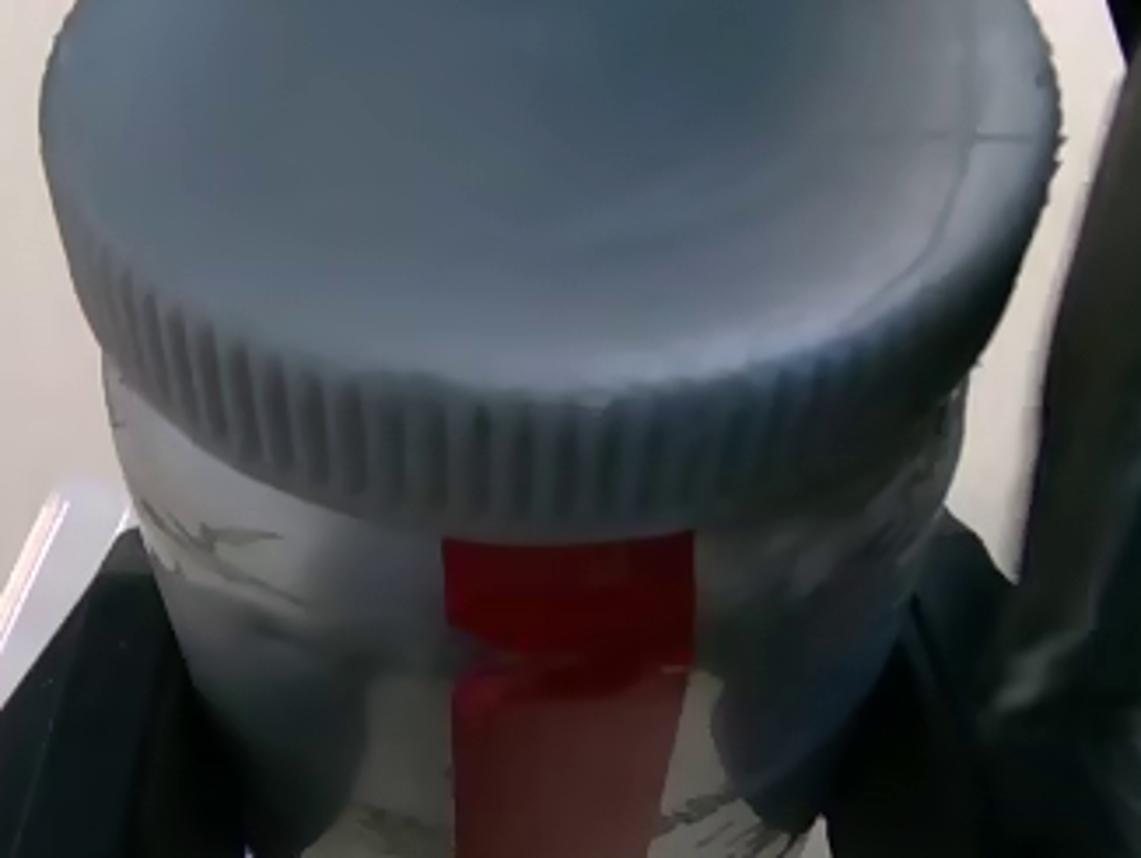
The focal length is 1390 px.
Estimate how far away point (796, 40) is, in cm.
7.2
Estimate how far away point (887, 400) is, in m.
0.064
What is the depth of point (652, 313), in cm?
6.1
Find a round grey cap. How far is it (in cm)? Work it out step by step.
Location: (554, 187)
Edges: (47, 173), (1048, 173)
Size in the image = 1048 - 47 = 1001 px
Physical size ≈ 4.9 cm
Depth = focal length * physical size / size in the image = 1390 * 4.9 / 1001 = 6.8 cm
